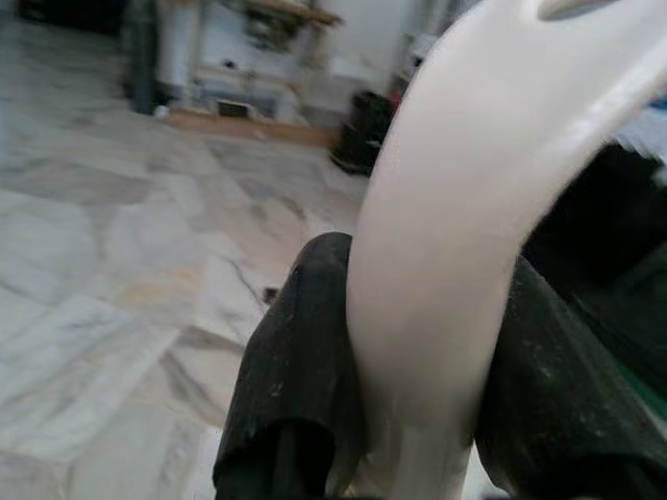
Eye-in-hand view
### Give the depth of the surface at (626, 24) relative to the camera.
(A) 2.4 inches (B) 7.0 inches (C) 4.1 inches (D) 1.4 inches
(A)

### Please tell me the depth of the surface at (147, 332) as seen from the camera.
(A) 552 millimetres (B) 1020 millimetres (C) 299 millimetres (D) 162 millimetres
(B)

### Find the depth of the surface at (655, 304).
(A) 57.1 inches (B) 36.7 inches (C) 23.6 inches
(B)

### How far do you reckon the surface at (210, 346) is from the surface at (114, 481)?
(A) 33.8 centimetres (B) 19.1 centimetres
(A)

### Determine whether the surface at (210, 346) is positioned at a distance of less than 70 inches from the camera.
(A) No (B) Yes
(B)

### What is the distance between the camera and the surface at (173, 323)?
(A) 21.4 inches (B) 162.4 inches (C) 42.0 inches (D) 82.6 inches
(C)

